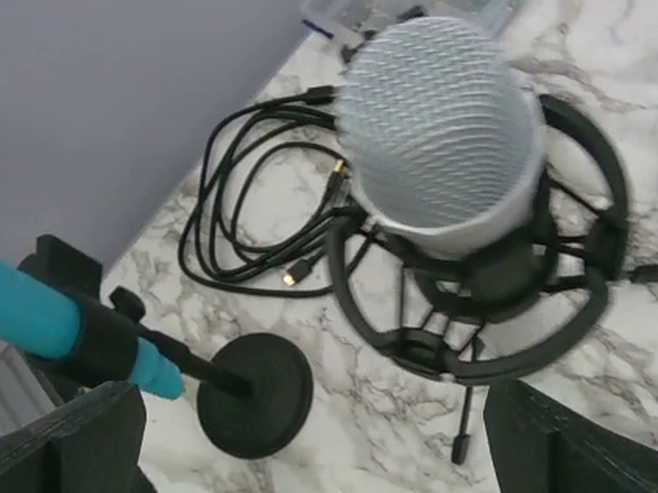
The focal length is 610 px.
If this photo were printed across a two-page spread, which page would the silver microphone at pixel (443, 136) be on, right or left?
right

If this photo were printed across a two-page spread, which page would the silver microphone be on, left or right?
right

